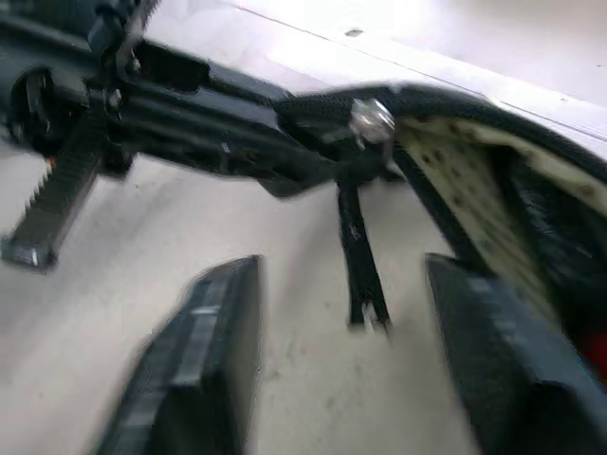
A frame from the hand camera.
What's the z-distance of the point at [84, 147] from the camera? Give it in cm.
11.1 centimeters
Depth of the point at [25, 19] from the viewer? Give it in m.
0.092 meters
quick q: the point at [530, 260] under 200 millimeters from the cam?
yes
